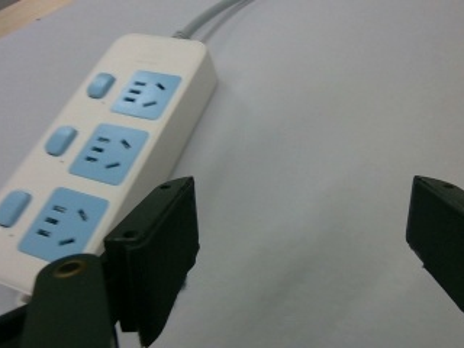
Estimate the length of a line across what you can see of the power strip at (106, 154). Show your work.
Actual span ≈ 16.4 cm
Edge pixels: (6, 285), (193, 41)
Apparent span = sqrt((193 - 6)^2 + (285 - 41)^2) = 307 px
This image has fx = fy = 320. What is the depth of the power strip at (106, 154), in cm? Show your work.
Distance from the camera = focal length * actual span / apparent span = 320 * 16.4 / 307 = 17.1 cm
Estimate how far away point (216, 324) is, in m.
0.149
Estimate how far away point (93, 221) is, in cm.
14.9
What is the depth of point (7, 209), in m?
0.157
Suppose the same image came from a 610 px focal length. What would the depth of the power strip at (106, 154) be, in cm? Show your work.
Distance from the camera = focal length * actual span / apparent span = 610 * 16.4 / 307 = 32.6 cm
